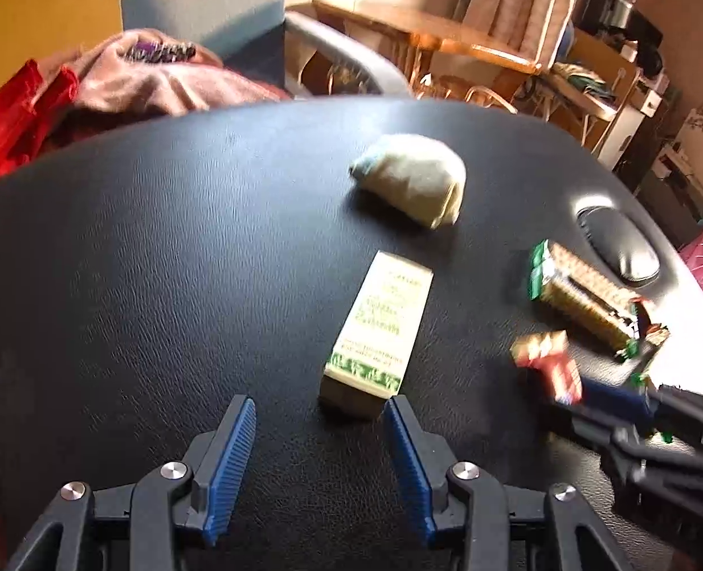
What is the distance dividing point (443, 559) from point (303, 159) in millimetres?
280

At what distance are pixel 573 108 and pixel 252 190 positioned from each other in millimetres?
1876

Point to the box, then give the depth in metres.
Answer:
(380, 326), 0.147 metres

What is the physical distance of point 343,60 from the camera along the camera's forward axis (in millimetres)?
512

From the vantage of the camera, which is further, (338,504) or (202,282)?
(202,282)

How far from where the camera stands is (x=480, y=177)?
30.4 centimetres

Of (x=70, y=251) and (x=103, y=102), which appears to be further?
(x=103, y=102)

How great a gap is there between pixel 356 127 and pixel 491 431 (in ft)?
0.93

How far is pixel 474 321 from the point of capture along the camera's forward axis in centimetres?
20.0

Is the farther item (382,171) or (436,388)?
(382,171)

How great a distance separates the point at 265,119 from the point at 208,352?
0.786 ft

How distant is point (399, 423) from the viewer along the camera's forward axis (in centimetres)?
10.0

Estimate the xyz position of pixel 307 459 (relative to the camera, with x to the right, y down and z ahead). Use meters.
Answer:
(-0.018, 0.075, 0.137)

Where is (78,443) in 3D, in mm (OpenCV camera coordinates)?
(-127, 73, 114)

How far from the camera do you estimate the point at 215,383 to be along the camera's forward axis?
5.89 inches

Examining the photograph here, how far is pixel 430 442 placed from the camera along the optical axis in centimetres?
9.0

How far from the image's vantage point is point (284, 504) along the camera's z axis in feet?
0.41

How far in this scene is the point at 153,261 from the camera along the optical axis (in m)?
0.18
